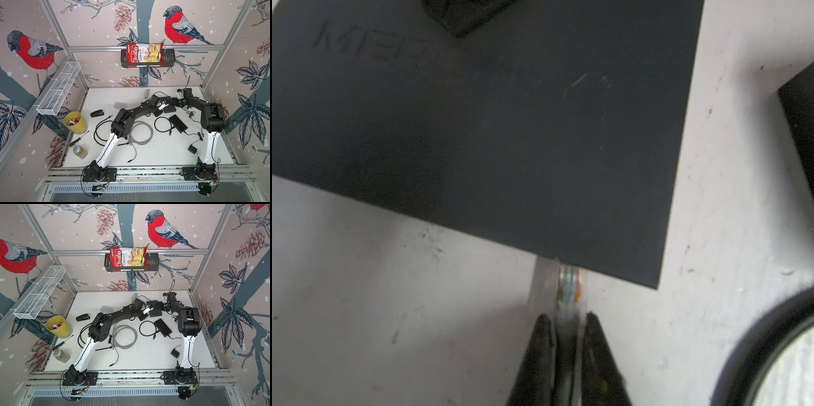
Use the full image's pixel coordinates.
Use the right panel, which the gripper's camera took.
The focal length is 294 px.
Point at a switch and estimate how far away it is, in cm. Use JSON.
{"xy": [466, 122], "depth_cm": 10.8}
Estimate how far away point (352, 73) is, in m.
0.12
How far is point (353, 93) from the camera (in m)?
0.12
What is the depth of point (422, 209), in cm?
10.1
